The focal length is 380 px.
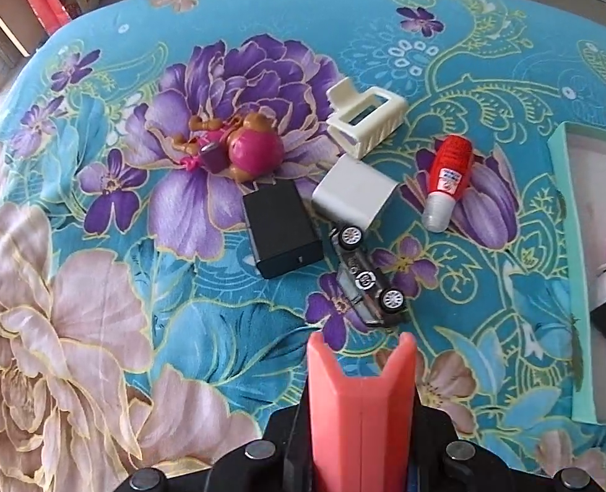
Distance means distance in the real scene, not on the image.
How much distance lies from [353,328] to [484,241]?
111mm

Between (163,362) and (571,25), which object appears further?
(571,25)

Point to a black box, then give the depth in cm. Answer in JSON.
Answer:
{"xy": [280, 229], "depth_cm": 22.8}

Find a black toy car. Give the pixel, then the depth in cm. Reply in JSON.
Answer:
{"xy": [370, 278], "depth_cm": 21.0}

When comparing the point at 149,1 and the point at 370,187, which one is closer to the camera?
the point at 370,187

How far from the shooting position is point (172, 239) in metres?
0.26

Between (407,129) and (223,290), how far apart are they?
7.06 inches

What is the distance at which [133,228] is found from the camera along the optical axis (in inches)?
10.67

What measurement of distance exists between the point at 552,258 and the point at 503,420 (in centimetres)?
12.3

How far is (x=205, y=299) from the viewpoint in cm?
24.5

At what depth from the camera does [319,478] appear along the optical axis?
0.07 m

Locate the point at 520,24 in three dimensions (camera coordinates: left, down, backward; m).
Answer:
(-0.213, -0.239, -0.299)

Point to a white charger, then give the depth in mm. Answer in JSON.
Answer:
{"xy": [353, 195], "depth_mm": 235}

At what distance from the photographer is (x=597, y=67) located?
0.28 metres

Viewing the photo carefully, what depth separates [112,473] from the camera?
0.22 metres

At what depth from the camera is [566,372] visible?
0.672 ft

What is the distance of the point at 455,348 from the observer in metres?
0.22

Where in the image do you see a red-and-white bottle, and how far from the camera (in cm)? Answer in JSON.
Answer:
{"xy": [447, 179], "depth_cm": 24.1}

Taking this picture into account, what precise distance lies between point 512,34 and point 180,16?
0.34m

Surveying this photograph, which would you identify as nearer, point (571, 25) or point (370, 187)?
point (370, 187)

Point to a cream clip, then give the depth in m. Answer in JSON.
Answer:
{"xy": [367, 117], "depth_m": 0.247}

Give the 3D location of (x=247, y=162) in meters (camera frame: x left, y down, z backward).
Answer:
(0.038, -0.056, -0.249)
